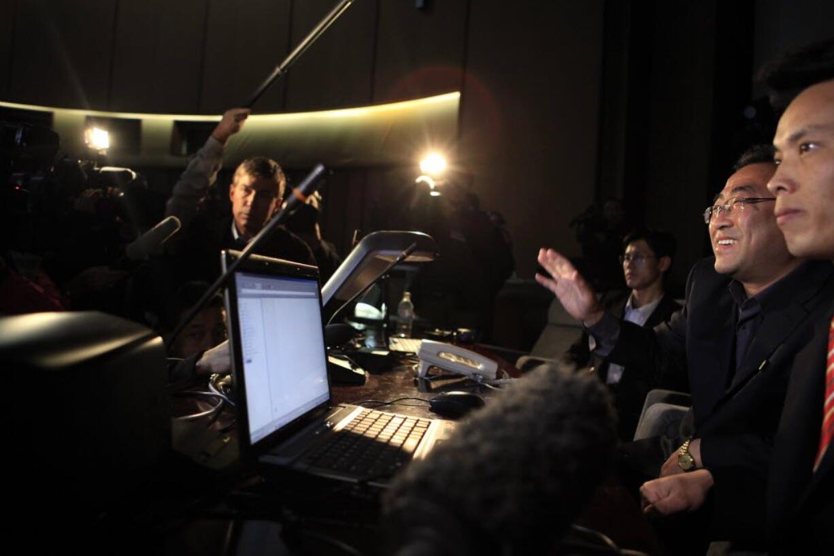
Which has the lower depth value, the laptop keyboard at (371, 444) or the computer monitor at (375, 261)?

laptop keyboard

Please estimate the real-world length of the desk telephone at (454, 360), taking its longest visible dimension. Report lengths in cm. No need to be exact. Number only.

21

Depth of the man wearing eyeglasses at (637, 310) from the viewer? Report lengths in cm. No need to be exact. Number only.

260

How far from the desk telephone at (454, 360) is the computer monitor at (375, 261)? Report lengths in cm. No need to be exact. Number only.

33

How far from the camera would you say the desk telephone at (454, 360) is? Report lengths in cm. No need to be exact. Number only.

153

